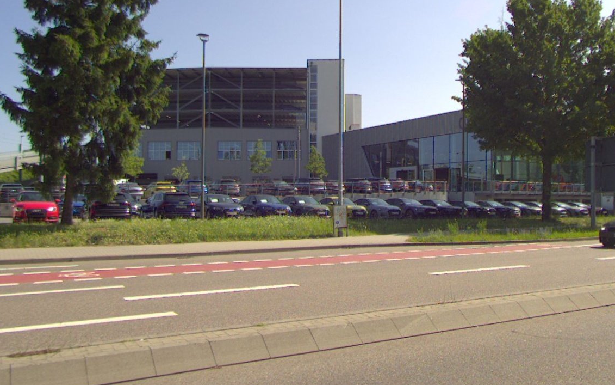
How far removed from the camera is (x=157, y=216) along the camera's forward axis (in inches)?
882

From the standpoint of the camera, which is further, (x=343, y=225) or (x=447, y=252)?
(x=343, y=225)

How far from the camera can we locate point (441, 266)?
37.6 feet

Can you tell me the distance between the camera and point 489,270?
34.9 ft

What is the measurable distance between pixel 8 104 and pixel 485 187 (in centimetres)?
4760

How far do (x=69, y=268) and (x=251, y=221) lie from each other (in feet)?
35.3

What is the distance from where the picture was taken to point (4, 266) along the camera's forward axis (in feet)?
41.3

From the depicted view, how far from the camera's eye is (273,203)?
27512 millimetres

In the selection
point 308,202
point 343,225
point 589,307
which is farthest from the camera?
point 308,202

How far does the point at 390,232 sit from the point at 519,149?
15.5 metres

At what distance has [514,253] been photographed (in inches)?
573

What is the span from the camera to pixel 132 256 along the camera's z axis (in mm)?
14951

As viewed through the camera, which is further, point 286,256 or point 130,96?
point 130,96

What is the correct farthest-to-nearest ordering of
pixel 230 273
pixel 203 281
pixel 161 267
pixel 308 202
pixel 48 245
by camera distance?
1. pixel 308 202
2. pixel 48 245
3. pixel 161 267
4. pixel 230 273
5. pixel 203 281

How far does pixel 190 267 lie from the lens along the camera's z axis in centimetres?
1199

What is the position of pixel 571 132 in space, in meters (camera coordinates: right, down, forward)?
(15.70, -3.42, 31.59)

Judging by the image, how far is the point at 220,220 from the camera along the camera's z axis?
69.6ft

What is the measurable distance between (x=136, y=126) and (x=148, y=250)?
18.5ft

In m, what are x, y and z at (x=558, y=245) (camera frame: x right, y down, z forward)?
(8.27, 1.66, 17.56)

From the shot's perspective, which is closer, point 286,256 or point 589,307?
point 589,307

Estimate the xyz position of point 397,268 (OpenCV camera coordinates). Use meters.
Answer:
(1.90, 1.53, 11.22)

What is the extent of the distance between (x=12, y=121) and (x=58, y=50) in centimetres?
364

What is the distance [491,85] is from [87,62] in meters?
20.8
